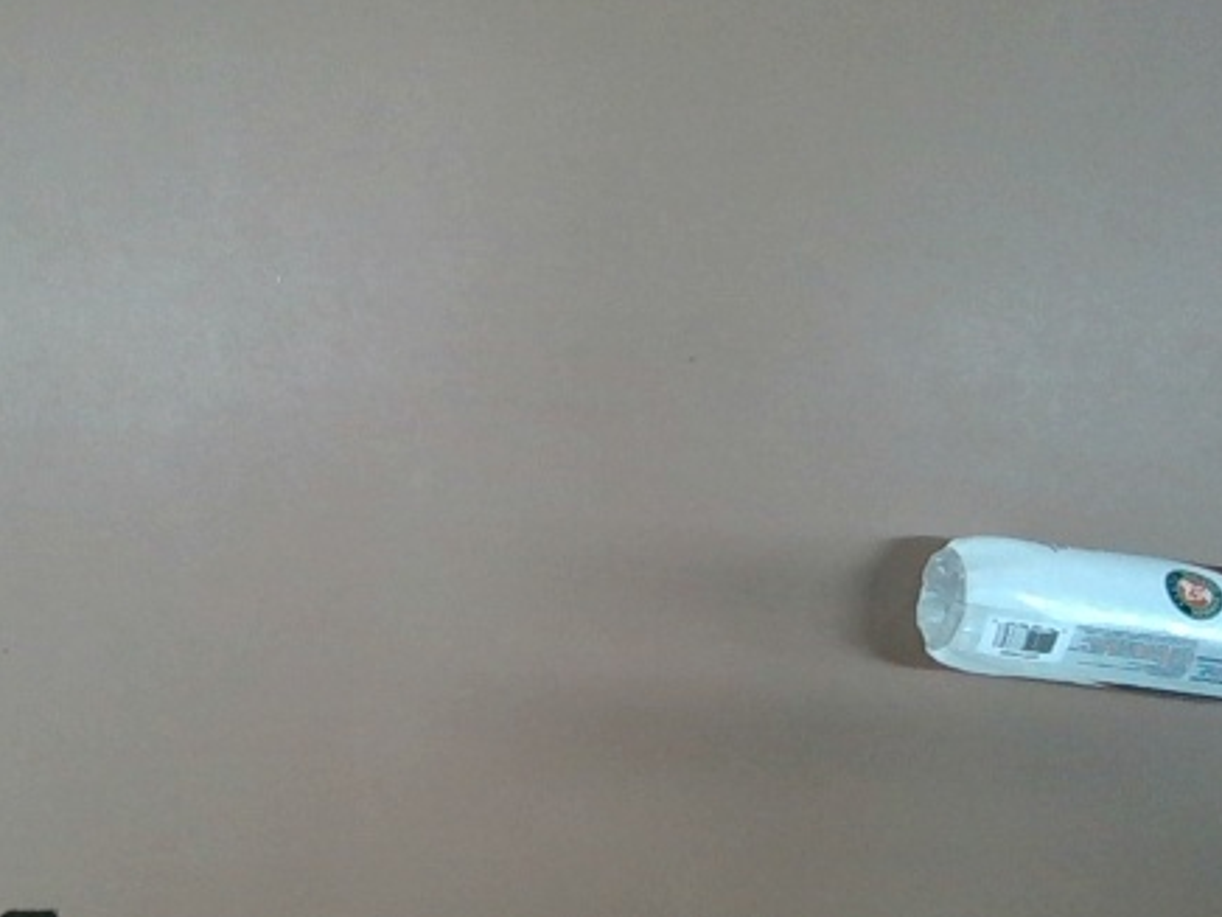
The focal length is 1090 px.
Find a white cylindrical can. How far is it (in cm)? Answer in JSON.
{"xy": [1122, 618], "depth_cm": 56.3}
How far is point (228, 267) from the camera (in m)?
0.62
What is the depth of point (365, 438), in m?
0.63
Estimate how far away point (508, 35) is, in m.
0.60
